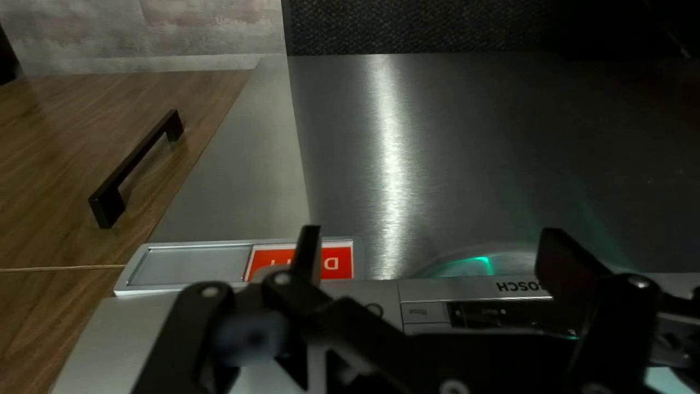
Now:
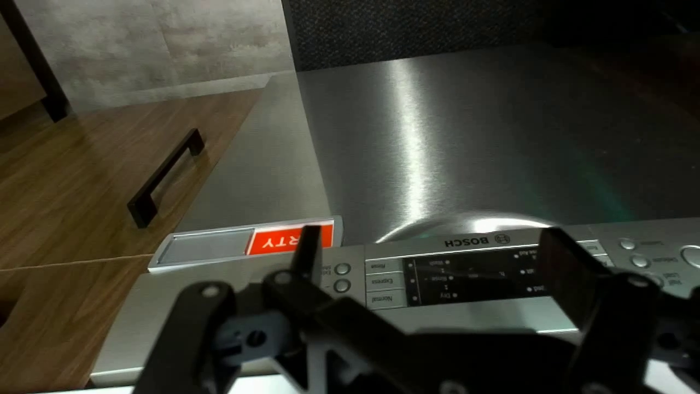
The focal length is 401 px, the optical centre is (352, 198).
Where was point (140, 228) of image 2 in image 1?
[103, 229]
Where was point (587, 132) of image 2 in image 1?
[621, 156]
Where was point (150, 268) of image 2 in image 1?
[116, 291]
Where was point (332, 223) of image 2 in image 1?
[349, 246]
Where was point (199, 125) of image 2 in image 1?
[177, 106]
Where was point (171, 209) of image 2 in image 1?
[143, 207]
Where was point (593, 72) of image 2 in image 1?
[610, 89]
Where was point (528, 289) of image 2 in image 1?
hidden
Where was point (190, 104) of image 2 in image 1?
[166, 80]
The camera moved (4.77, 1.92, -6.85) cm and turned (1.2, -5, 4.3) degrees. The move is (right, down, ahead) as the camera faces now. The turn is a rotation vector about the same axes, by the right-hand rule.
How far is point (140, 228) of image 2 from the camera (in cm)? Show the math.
Same point in image 1: (103, 229)
Lens distortion: small
With the camera's turn undone = (103, 229) rotated by (-1.2, 5, -4.3) degrees = (152, 252)
Parallax in y = 252 - 228 = 24 px
Pixels from centre = 252 - 198 = 54 px
Depth = (focal length * move down - pixels from centre * move ahead) / parallax = (401 * 1.92 - 54 * (-6.85)) / 24 = (769.92 - (-369.9)) / 24 = 1139.82 / 24 = 47.5 cm
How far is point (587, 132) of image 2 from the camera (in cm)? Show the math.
Same point in image 1: (621, 156)
Lens distortion: small
With the camera's turn undone = (621, 156) rotated by (-1.2, 5, -4.3) degrees = (670, 139)
Parallax in x = 670 - 587 = 83 px
Pixels from centre = 670 - 352 = 318 px
Depth = (focal length * move right - pixels from centre * move ahead) / parallax = (401 * 4.77 - 318 * (-6.85)) / 83 = (1912.77 - (-2178.3)) / 83 = 4091.07 / 83 = 49.3 cm
